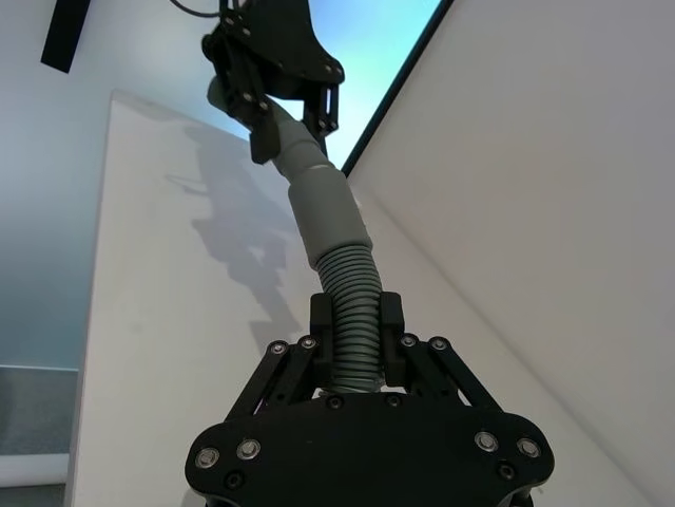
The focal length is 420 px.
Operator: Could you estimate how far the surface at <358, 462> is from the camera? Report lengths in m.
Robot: 0.105
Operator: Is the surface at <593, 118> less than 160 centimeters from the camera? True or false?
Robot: True.
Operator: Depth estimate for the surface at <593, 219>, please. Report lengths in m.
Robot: 0.610
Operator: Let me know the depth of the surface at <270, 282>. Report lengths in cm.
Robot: 40.2
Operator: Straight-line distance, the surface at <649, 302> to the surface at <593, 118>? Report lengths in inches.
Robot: 11.6
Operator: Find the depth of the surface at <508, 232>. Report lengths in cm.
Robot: 71.8
